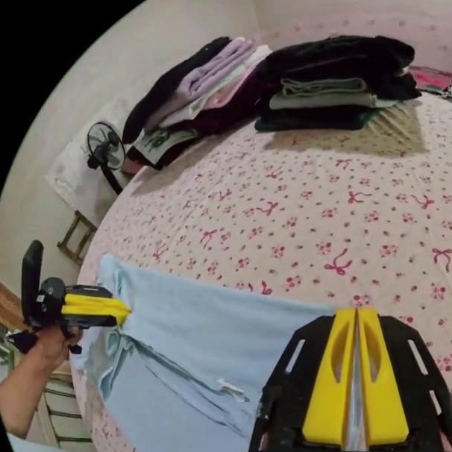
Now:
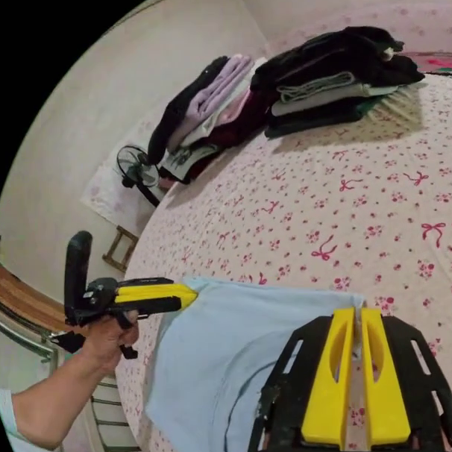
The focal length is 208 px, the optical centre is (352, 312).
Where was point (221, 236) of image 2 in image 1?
[206, 233]
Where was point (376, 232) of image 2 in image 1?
[391, 251]
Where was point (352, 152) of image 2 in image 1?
[356, 163]
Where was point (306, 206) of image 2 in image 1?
[312, 213]
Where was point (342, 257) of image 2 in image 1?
[359, 273]
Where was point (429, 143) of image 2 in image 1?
[431, 167]
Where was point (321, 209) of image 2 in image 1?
[330, 219]
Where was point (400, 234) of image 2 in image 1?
[413, 256]
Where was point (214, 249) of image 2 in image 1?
[197, 248]
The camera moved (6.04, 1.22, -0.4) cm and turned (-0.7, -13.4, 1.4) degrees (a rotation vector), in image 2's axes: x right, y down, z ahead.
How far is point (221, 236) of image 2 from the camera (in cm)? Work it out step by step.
In image 1: (206, 233)
Lens distortion: too large to triangulate
Estimated depth ~ 27.3 cm
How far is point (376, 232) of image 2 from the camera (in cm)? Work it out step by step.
In image 1: (391, 251)
Lens distortion: small
With the camera's turn undone = (391, 251) rotated by (0.7, 13.4, -1.4) degrees = (443, 242)
Shift in x = 443 - 376 = 67 px
Pixels from centre = 443 - 352 = 91 px
Depth = (focal length * move right - pixels from centre * move ahead) / shift = (208 * 6.04 - 91 * (-0.4)) / 67 = (1256.32 - (-36.4)) / 67 = 1292.72 / 67 = 19.3 cm
